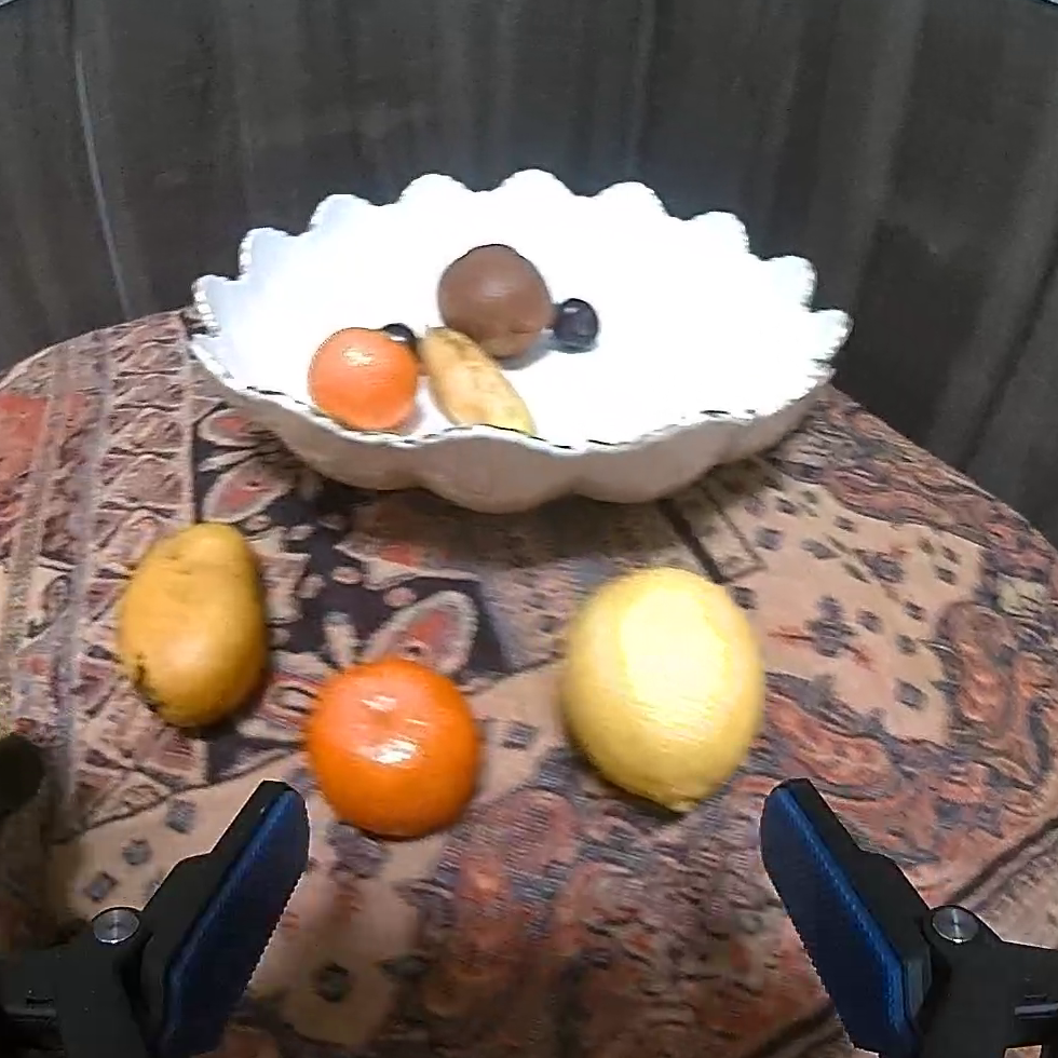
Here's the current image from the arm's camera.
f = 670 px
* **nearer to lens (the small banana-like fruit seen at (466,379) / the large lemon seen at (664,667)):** The large lemon
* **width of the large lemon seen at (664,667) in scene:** 5.4 centimeters
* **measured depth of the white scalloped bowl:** 30.8 centimeters
